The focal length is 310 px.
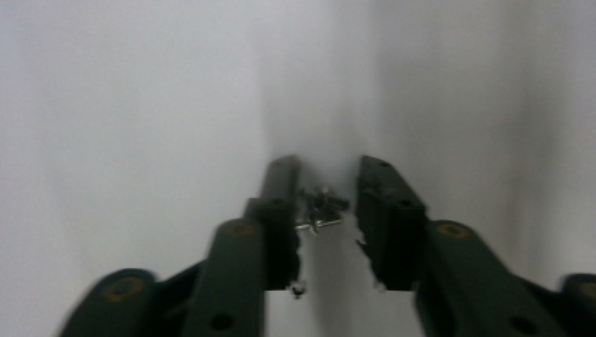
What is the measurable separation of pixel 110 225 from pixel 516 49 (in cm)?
15.8

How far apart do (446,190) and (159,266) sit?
0.115 m

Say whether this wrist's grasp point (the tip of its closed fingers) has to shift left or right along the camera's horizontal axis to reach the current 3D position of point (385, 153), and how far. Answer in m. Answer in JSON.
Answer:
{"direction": "right", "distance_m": 0.023}

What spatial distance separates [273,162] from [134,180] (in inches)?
2.09

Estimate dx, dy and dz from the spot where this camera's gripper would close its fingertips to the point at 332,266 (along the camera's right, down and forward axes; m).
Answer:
(0.005, 0.030, 0.008)

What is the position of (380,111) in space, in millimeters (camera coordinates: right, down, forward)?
(29, -20, 105)

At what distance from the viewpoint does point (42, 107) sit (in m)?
0.107

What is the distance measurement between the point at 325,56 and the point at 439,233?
0.066 metres

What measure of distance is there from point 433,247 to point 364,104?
57mm

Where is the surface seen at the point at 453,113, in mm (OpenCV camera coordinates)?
(54, -19, 105)

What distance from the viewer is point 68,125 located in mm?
108

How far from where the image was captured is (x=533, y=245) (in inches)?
4.59

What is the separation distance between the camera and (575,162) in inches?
4.25

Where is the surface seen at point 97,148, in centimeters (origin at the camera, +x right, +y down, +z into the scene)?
(-7.2, -0.8, 11.0)

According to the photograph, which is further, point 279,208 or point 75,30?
point 75,30

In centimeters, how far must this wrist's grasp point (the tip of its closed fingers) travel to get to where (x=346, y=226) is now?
1.7

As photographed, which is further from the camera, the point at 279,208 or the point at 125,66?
the point at 125,66

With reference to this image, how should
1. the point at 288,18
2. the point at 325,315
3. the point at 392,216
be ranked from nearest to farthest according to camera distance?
the point at 392,216 → the point at 288,18 → the point at 325,315

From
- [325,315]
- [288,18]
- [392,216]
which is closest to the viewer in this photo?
[392,216]

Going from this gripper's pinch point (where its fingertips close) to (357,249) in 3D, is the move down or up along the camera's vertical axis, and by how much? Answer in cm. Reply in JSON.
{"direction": "down", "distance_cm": 2.3}

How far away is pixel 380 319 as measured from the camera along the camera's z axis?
0.126 meters

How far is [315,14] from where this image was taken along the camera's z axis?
0.098 meters

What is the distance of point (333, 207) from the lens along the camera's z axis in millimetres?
101

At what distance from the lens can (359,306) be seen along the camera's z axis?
125 millimetres

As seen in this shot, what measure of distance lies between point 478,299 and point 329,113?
72 millimetres

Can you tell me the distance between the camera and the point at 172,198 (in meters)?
0.115

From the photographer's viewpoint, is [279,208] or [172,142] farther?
[172,142]
